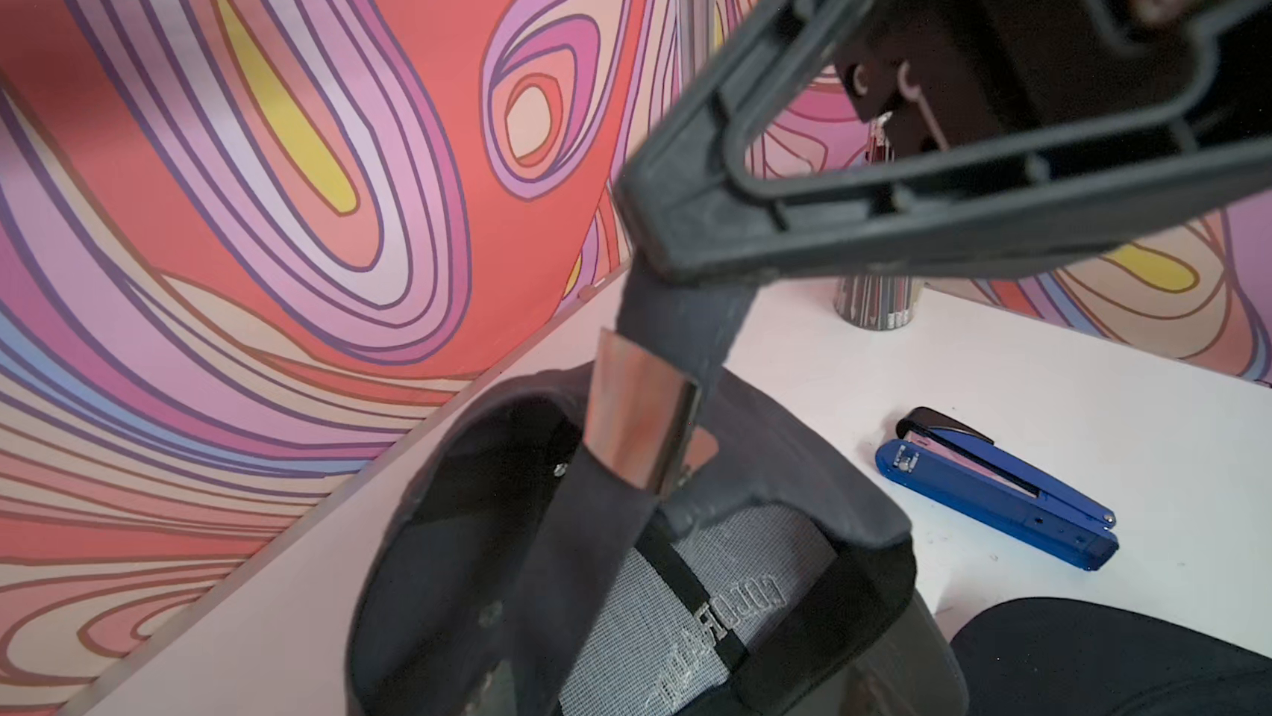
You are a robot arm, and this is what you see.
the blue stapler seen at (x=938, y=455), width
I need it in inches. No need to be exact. That'd be about 2in.
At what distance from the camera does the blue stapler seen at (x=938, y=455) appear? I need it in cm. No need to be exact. Its depth is about 38cm.
